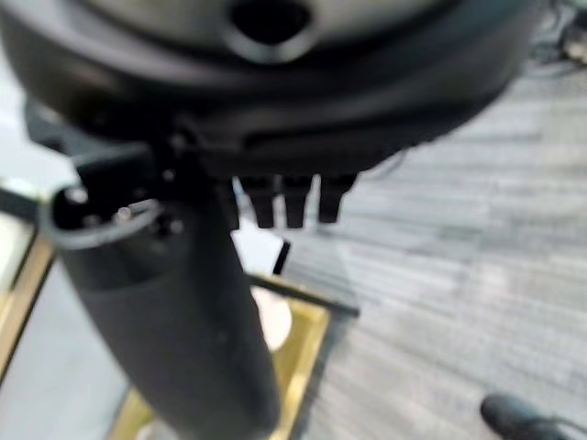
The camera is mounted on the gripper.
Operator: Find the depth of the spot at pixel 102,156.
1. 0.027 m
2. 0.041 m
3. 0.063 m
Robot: 3
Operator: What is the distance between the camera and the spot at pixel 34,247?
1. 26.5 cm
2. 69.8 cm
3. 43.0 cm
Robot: 1
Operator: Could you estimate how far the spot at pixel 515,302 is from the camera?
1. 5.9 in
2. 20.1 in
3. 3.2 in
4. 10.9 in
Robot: 2
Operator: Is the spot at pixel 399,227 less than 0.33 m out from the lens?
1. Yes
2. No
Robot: 2
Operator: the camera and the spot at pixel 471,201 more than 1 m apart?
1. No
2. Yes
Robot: 1
